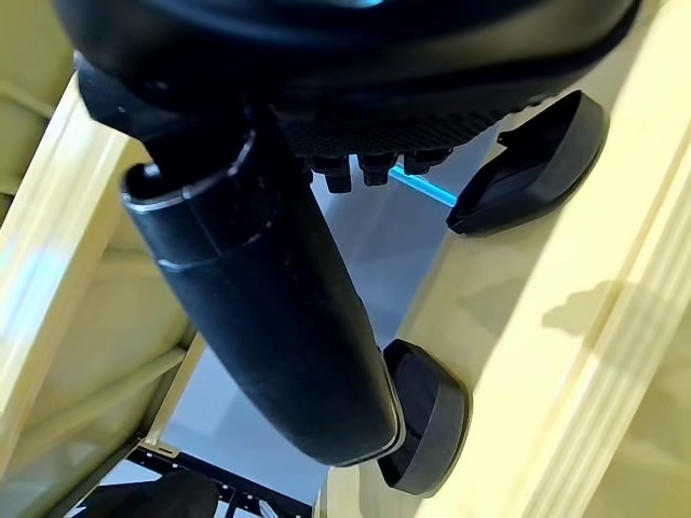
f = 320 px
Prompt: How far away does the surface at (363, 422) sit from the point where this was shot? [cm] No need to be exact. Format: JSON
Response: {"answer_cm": 8}

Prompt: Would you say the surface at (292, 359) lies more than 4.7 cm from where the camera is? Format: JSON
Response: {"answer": true}

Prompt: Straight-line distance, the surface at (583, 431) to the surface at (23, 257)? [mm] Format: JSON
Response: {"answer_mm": 389}

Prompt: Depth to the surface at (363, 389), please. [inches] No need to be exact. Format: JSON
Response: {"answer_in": 3}

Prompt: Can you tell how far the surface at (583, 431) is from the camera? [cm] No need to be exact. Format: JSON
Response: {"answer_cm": 22}

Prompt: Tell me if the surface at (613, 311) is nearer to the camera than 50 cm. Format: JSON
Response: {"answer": true}

